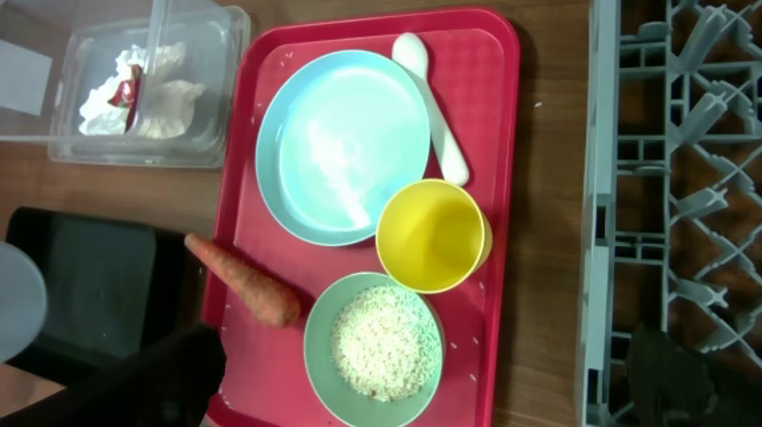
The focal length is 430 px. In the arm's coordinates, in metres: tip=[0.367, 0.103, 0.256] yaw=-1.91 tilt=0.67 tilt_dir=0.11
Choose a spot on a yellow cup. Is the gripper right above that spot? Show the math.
Yellow cup: at (433, 233)
Spot straight below the gripper: (531, 283)
Gap right in the image ≈ -0.078 m
Gap up in the image ≈ 0.039 m
Image right, in the arm's axes = (cos(yaw), sin(yaw)) = (cos(-1.91), sin(-1.91)) = (-0.333, -0.943)
Image up, in the arm's axes = (-sin(yaw), cos(yaw)) = (0.943, -0.333)
Move = gap right × image right + gap up × image up = -0.078 × (-0.333, -0.943) + 0.039 × (0.943, -0.333) = (0.063, 0.061) m
New position = tip + move = (0.367, 0.103) + (0.063, 0.061) = (0.430, 0.164) m
Length of the move = √(0.063² + 0.061²) = 0.088 m
Lined up (within 0.02 m)? 0.088 ≥ 0.02, so no
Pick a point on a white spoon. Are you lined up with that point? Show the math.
White spoon: at (409, 55)
Spot straight below the gripper: (531, 283)
Gap right in the image ≈ -0.101 m
Gap up in the image ≈ 0.202 m
Image right, in the arm's axes = (cos(yaw), sin(yaw)) = (cos(-1.91), sin(-1.91)) = (-0.333, -0.943)
Image up, in the arm's axes = (-sin(yaw), cos(yaw)) = (0.943, -0.333)
Move = gap right × image right + gap up × image up = -0.101 × (-0.333, -0.943) + 0.202 × (0.943, -0.333) = (0.224, 0.028) m
New position = tip + move = (0.367, 0.103) + (0.224, 0.028) = (0.591, 0.131) m
Length of the move = √(0.224² + 0.028²) = 0.226 m
Lined up (within 0.02 m)? 0.226 ≥ 0.02, so no
